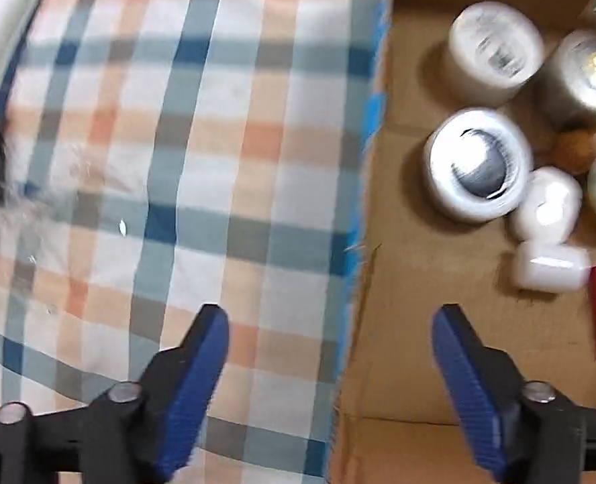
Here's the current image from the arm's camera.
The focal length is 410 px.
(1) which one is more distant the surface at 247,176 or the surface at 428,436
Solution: surface at 247,176
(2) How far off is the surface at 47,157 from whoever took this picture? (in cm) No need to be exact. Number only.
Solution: 34
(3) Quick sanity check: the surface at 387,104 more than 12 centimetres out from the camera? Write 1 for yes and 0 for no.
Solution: 1
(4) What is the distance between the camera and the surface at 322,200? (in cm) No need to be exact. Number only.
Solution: 29
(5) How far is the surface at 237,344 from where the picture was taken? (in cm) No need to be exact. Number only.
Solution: 29
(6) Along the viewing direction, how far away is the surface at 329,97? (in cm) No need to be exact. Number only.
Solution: 30
